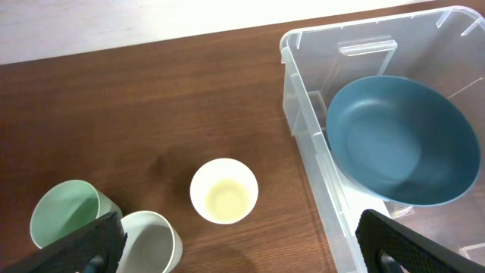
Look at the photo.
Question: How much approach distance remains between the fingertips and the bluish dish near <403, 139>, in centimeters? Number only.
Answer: 27.9

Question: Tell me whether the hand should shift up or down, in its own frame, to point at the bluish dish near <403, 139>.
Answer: down

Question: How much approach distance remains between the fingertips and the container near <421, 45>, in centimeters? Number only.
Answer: 33.6

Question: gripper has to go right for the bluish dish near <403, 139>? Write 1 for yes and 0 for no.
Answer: 1

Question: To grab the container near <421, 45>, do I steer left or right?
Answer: right

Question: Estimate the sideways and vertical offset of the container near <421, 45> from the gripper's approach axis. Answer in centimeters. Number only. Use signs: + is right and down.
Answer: (28.0, -3.3)

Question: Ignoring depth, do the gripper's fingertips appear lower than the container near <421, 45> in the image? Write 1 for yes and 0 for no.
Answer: 1

